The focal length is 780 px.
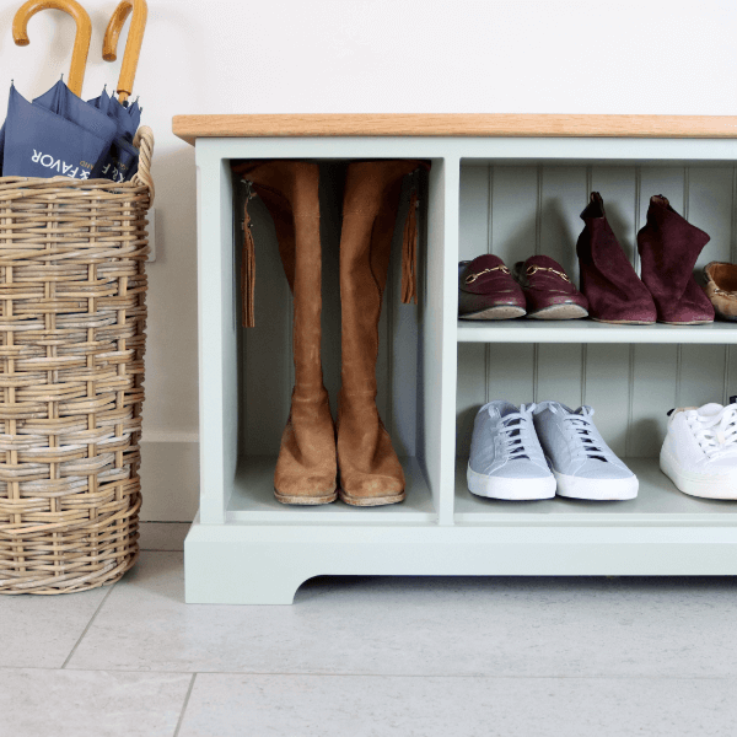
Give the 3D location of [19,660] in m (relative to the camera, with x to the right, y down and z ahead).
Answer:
(-0.40, 0.34, 0.90)

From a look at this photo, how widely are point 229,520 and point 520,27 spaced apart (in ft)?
3.13

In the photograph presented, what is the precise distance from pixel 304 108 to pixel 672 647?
1.00 m

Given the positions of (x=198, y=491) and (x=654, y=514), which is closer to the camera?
(x=654, y=514)

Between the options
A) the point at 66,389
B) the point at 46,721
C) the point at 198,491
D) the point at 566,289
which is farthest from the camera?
the point at 198,491

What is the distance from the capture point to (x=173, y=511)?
4.63 feet

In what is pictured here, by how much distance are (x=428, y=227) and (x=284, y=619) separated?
1.95ft

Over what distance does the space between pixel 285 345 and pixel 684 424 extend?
2.21 feet

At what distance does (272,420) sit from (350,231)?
432mm

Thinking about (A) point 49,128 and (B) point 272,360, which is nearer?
(A) point 49,128

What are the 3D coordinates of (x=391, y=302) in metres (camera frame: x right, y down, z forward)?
(0.04, -0.11, 1.36)

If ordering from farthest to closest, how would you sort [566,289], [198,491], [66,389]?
[198,491] → [566,289] → [66,389]

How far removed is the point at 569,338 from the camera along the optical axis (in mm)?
1060

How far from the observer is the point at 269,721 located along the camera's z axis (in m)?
0.78

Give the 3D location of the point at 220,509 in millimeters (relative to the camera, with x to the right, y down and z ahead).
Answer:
(-201, 191, 1062)

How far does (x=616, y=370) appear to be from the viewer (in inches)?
55.8

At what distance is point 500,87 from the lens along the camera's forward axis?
1.35 m

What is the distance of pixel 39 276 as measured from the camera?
0.98m

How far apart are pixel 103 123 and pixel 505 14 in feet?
2.34

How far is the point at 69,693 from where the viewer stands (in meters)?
0.83

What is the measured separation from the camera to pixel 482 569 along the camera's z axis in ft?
3.47

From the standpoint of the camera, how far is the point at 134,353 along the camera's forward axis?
109cm

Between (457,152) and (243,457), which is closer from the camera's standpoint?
(457,152)
